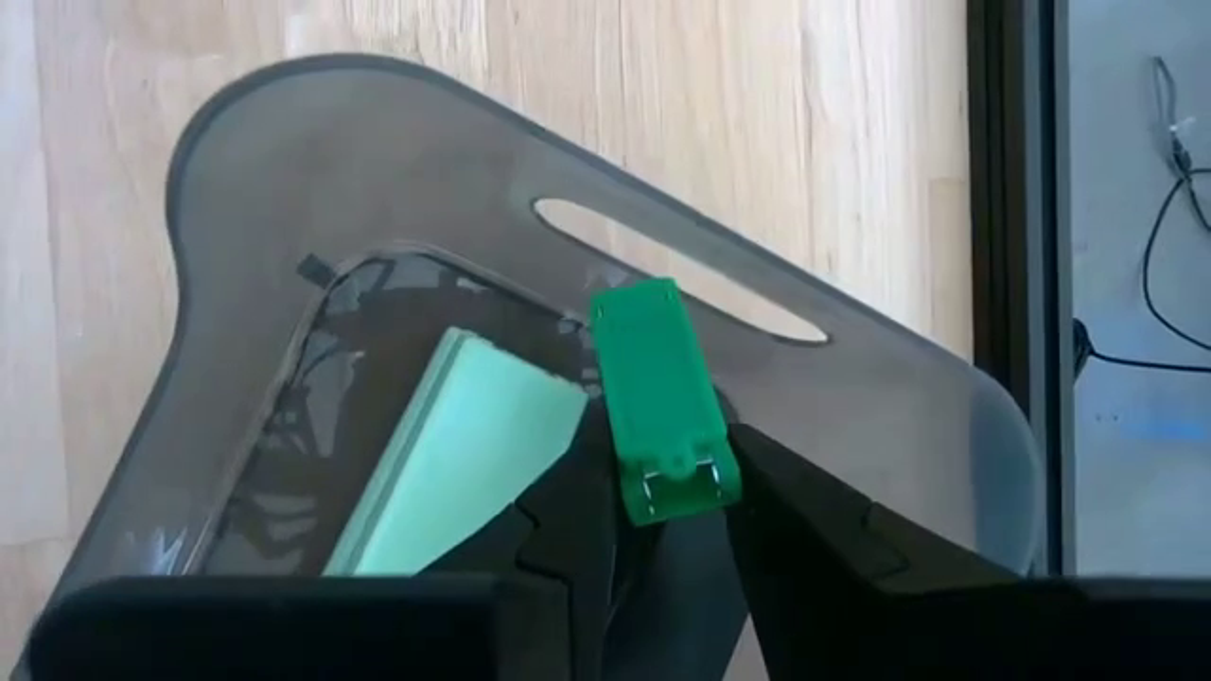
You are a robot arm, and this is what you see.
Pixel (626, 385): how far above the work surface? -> 6.9cm.
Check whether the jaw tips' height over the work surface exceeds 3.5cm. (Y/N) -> Y.
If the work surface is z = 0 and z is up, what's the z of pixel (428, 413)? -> 4.0cm.
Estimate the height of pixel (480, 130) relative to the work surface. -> 7.7cm.
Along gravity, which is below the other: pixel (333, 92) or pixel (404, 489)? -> Pixel (404, 489).
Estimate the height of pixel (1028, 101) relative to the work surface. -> 1.8cm.
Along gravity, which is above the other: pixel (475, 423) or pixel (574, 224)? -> Pixel (475, 423).
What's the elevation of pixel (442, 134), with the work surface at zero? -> 7.4cm.
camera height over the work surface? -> 16.0cm.
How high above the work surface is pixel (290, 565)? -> 0.0cm.
